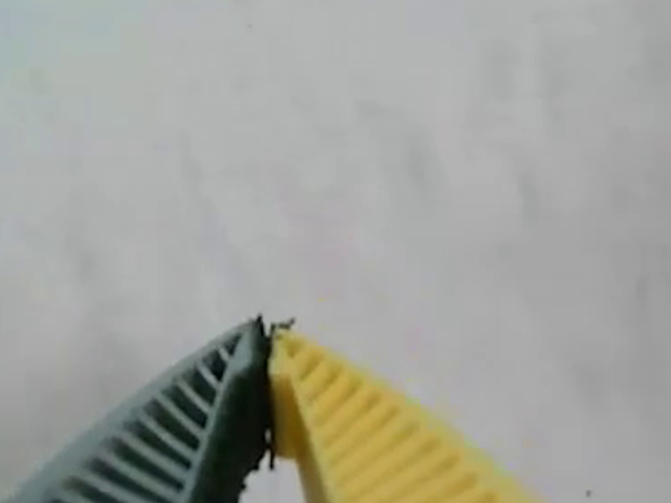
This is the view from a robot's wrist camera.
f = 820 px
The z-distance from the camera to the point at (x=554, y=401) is 17 centimetres.
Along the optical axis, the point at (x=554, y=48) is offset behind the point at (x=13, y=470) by 3 centimetres.
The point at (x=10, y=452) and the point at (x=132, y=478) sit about 10 centimetres from each other.
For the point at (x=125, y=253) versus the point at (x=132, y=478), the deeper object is the point at (x=125, y=253).
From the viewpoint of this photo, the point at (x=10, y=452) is 18 centimetres away.
